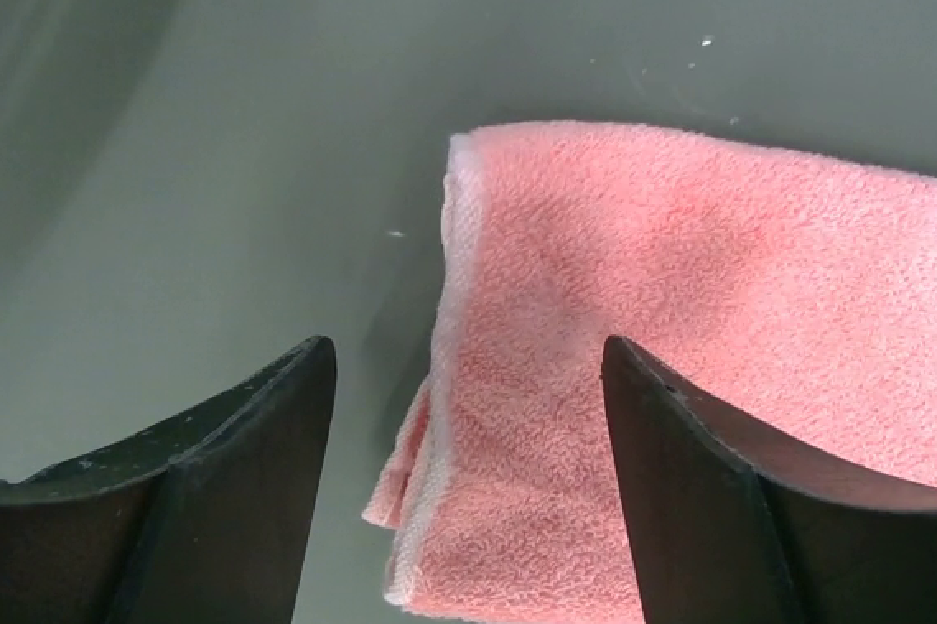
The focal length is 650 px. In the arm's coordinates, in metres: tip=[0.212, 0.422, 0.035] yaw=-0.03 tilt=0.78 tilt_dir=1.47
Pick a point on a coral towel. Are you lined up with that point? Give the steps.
Coral towel: pixel (830, 293)
Going straight down, the gripper lands at: (467, 349)
Error right in the picture ≈ 0.088 m
Error up in the picture ≈ 0.013 m
Picture right, in the arm's axes = (cos(yaw), sin(yaw)) = (cos(-0.03), sin(-0.03)) = (1.000, -0.030)
Picture up, in the arm's axes = (-sin(yaw), cos(yaw)) = (0.030, 1.000)
Move = error right · picture right + error up · picture up = 0.088 · (1.000, -0.030) + 0.013 · (0.030, 1.000) = (0.088, 0.010) m
Goal = tip + move = (0.212, 0.422) + (0.088, 0.010) = (0.300, 0.432) m
Distance to move = √(0.088² + 0.010²) = 0.089 m
Lined up (within 0.02 m)? 0.089 ≥ 0.02, so no
